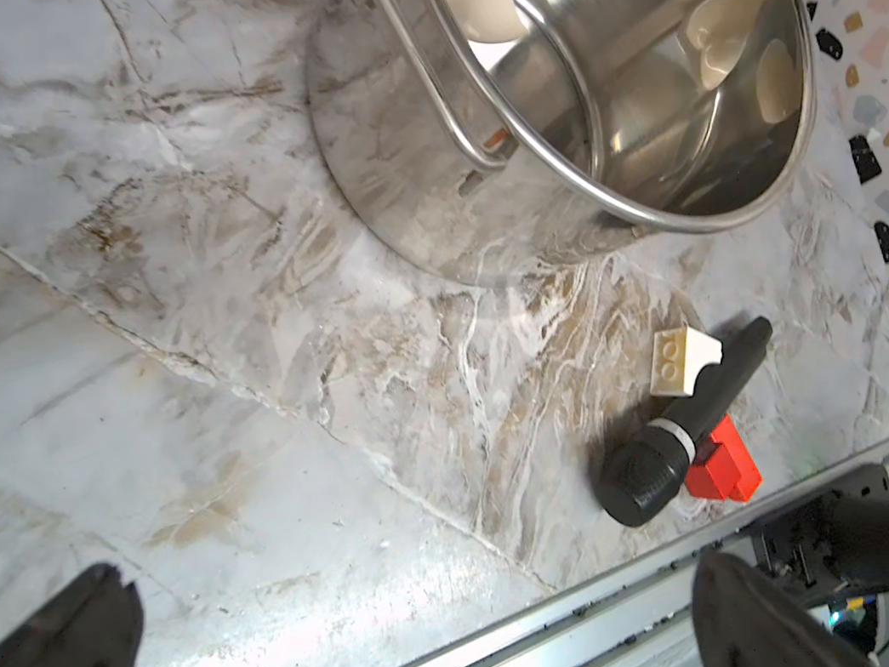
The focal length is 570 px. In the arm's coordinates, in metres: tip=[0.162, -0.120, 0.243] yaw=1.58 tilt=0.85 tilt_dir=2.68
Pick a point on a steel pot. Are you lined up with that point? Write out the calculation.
Steel pot: pixel (508, 160)
Going straight down, the gripper lands at: (210, 486)
Offset right in the picture ≈ 0.084 m
Offset up in the picture ≈ 0.124 m
Picture right, in the arm's axes = (cos(yaw), sin(yaw)) = (cos(1.58), sin(1.58)) = (-0.009, 1.000)
Picture up, in the arm's axes = (-sin(yaw), cos(yaw)) = (-1.000, -0.009)
Move = offset right × picture right + offset up × picture up = 0.084 × (-0.009, 1.000) + 0.124 × (-1.000, -0.009) = (-0.125, 0.083) m
New position = tip + move = (0.162, -0.120) + (-0.125, 0.083) = (0.037, -0.037) m
Length of the move = √((-0.125)² + 0.083²) = 0.150 m
Lined up (within 0.02 m)? 0.150 ≥ 0.02, so no
